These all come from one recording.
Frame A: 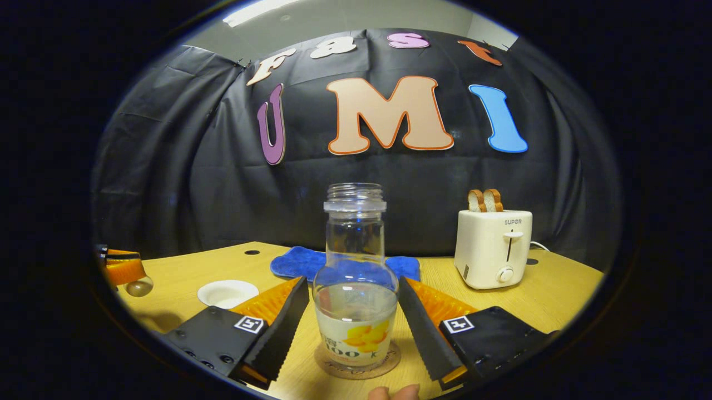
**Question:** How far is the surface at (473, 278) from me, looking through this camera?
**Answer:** approximately 234 millimetres

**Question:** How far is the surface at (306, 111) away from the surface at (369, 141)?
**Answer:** approximately 263 millimetres

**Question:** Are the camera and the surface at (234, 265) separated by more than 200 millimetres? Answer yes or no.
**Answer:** yes

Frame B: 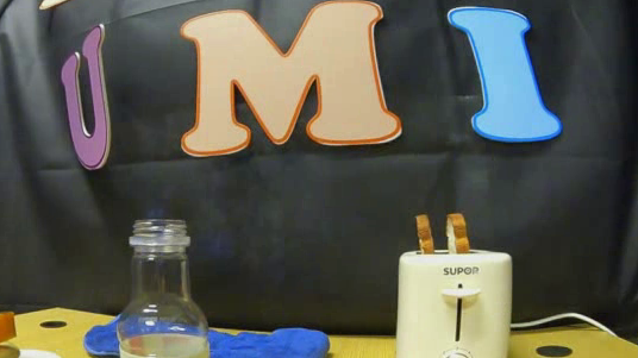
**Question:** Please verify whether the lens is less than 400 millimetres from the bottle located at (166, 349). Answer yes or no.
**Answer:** yes

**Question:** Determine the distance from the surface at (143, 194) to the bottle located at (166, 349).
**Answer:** approximately 502 millimetres

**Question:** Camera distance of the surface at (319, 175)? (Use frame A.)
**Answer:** approximately 496 millimetres

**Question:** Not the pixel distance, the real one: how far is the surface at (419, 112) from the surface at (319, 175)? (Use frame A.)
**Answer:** approximately 379 millimetres

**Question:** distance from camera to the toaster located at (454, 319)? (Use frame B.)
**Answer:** approximately 318 millimetres

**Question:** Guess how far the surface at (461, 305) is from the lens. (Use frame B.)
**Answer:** approximately 320 millimetres

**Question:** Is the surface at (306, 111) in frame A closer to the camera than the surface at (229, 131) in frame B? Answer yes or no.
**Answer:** yes

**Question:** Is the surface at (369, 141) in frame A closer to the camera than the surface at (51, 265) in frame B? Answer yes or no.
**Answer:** yes

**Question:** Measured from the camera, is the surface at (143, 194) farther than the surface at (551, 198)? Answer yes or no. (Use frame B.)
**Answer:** yes

